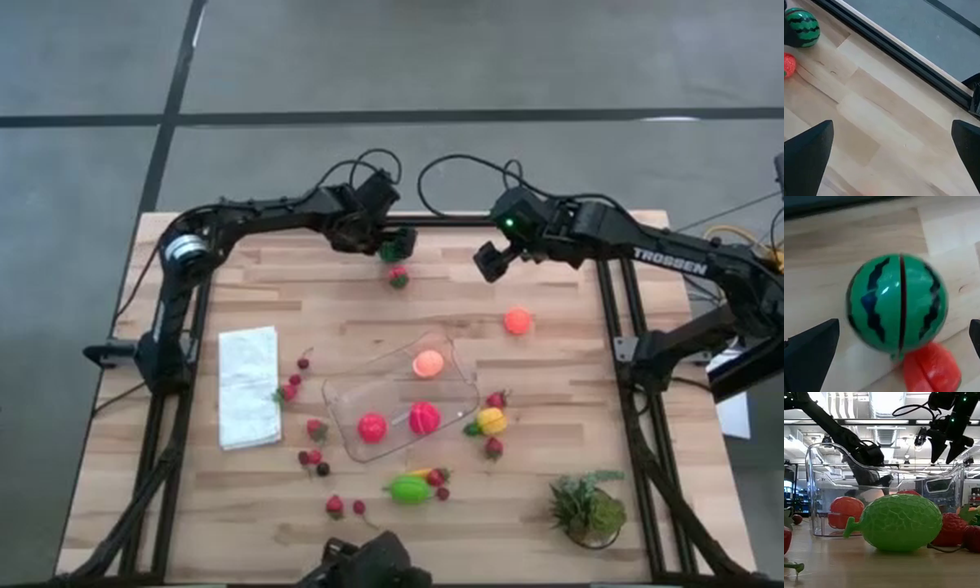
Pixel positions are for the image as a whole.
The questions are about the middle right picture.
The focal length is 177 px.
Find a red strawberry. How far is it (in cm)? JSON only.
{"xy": [931, 367], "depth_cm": 12.4}
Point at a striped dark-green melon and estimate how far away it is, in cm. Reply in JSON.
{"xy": [898, 305], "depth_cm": 8.7}
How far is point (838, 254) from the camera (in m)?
0.128
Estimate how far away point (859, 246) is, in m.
0.134
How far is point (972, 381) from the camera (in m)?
0.182
